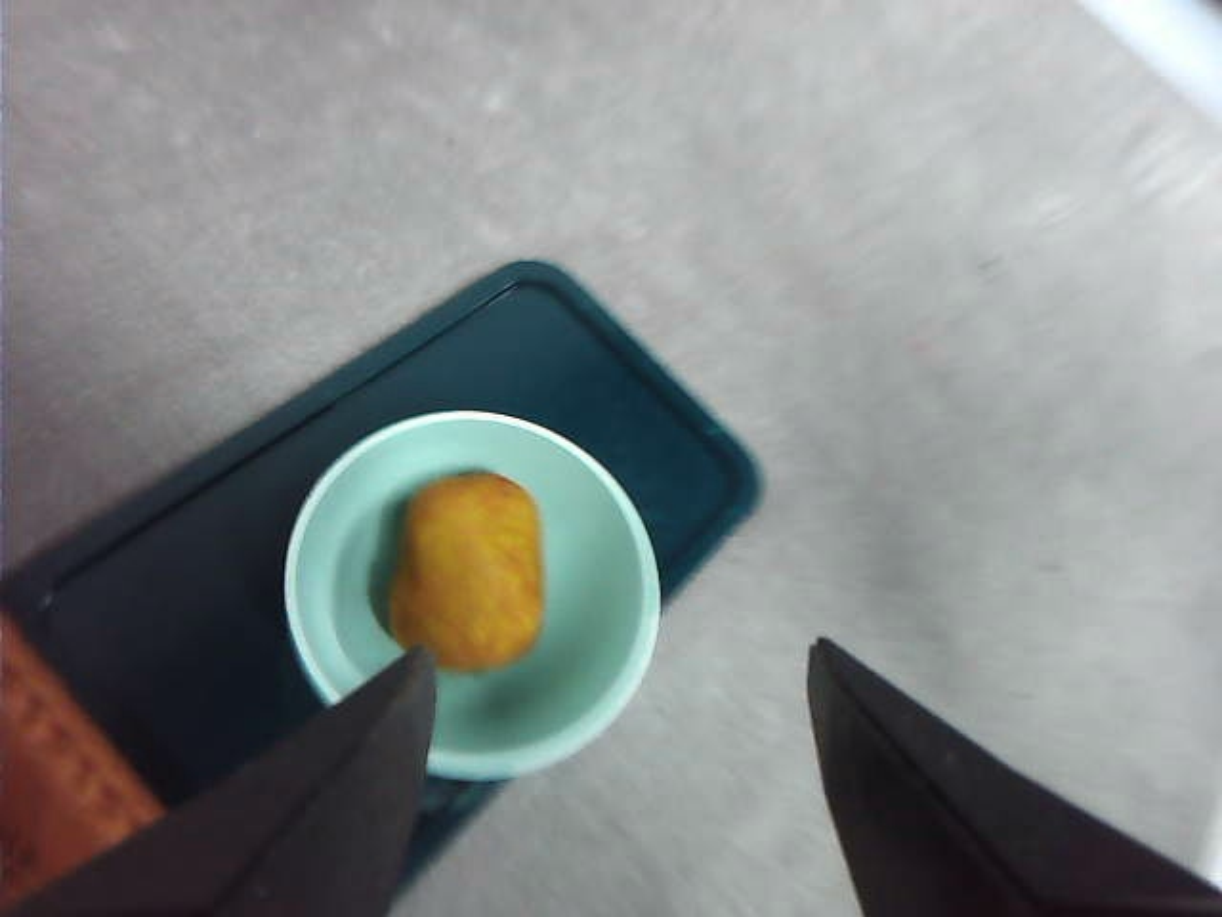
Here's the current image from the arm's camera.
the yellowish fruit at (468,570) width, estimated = 53mm.
